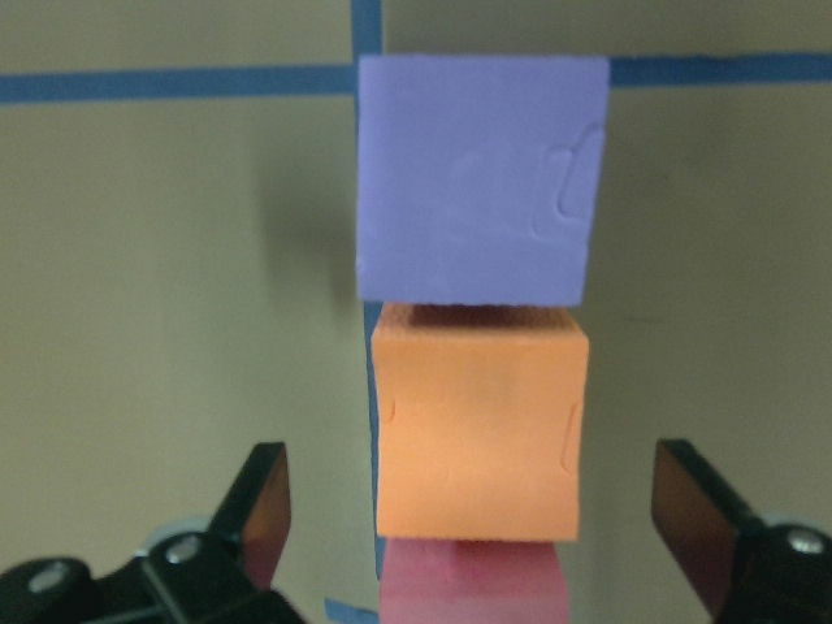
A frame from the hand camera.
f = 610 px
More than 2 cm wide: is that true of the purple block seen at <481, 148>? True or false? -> true
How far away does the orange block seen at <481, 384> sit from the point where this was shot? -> 16.0 cm.
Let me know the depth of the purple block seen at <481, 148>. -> It's 14.4 cm away.
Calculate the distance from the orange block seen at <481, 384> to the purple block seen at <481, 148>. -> That's roughly 6.0 cm.
